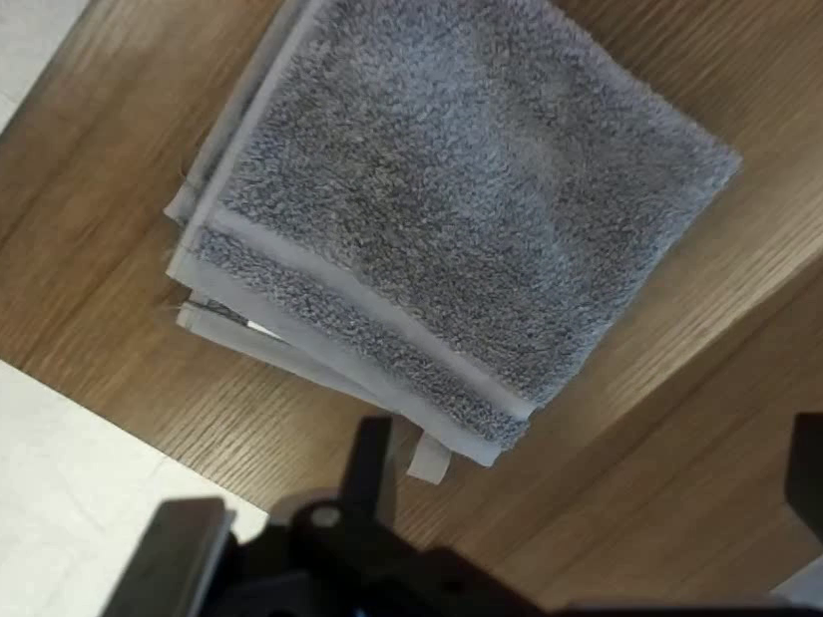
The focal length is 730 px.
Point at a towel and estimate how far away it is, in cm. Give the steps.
Pixel: (474, 199)
Endpoints: (244, 69), (596, 346)
Size in pixels = sqrt((596 - 244)^2 + (346 - 69)^2) = 448 px
Real size ≈ 18.9 cm
Distance = focal length * real size / size in pixels = 730 * 18.9 / 448 = 30.8 cm
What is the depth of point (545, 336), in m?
0.337
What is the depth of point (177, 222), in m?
0.300
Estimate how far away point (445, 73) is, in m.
0.283
